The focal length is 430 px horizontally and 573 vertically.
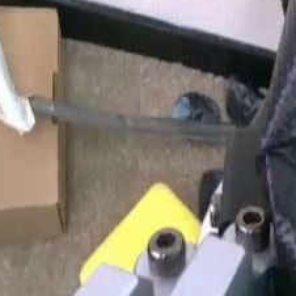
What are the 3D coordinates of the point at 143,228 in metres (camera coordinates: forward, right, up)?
(0.453, -0.002, -0.062)

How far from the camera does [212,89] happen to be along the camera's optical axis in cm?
54.8

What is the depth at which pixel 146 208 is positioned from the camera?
1.515 feet

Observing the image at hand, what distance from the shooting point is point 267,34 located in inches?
19.86

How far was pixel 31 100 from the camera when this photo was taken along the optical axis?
44.9cm

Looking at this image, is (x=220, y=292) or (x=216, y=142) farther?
(x=216, y=142)

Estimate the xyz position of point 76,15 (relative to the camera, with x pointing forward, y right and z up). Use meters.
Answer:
(0.538, -0.082, 0.120)

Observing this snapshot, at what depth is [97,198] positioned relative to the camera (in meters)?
0.484

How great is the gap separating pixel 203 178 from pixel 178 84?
10.4cm

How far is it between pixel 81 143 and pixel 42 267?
0.363 ft

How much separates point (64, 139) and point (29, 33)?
93mm

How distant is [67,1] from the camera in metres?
0.531

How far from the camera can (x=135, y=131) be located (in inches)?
20.42

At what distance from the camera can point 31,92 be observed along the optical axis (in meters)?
0.461

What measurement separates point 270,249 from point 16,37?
440 mm

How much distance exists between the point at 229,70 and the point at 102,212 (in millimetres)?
209

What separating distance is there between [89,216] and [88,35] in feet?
0.581

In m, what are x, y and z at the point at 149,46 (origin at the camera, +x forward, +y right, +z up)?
(0.548, 0.004, 0.096)

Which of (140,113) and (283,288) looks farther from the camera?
(140,113)

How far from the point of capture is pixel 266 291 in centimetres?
9.0
